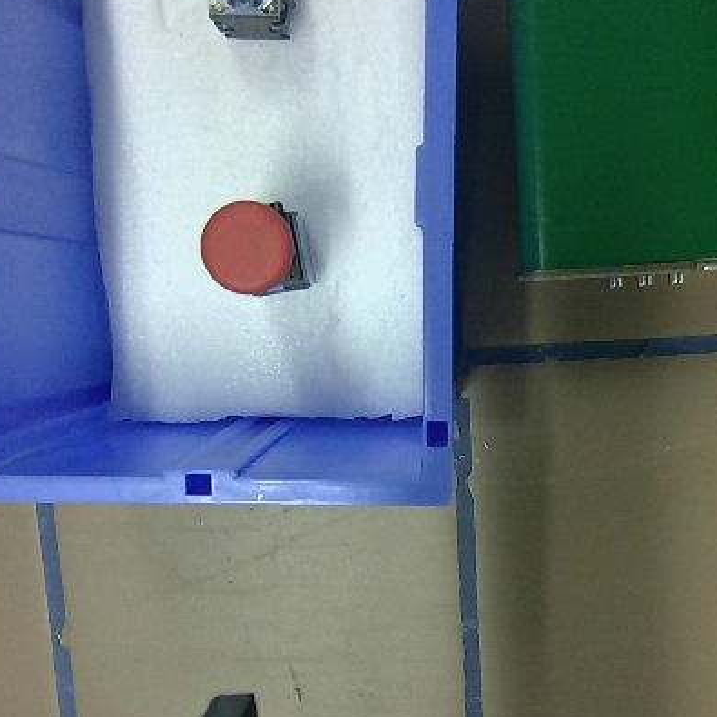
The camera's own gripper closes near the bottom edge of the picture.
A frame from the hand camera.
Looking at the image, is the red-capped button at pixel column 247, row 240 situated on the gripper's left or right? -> left
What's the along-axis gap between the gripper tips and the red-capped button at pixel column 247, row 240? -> 210 mm
